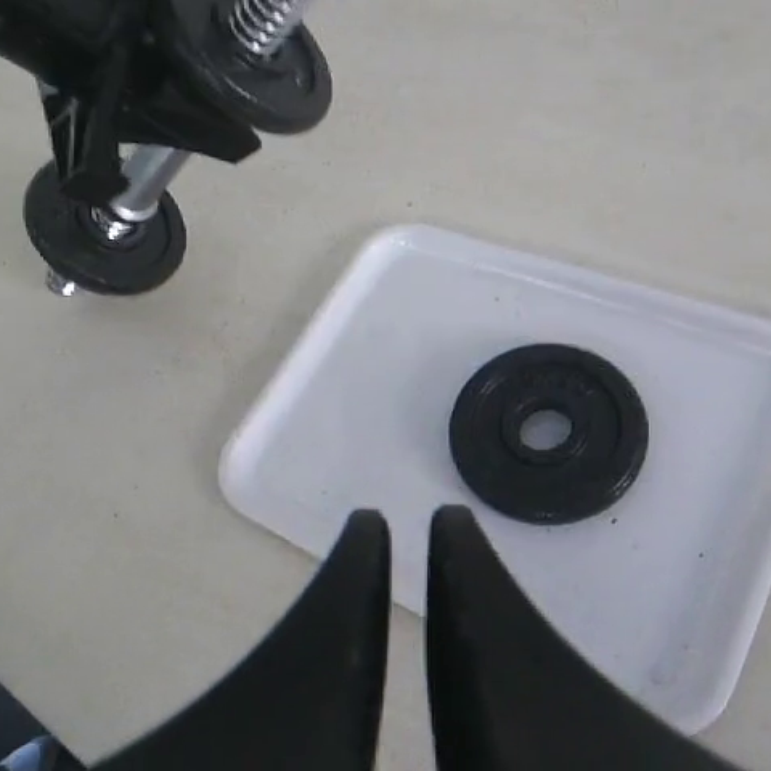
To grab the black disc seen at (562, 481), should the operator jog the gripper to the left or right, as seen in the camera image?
right
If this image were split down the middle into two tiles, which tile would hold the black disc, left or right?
right
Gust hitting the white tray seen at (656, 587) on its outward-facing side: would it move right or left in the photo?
left
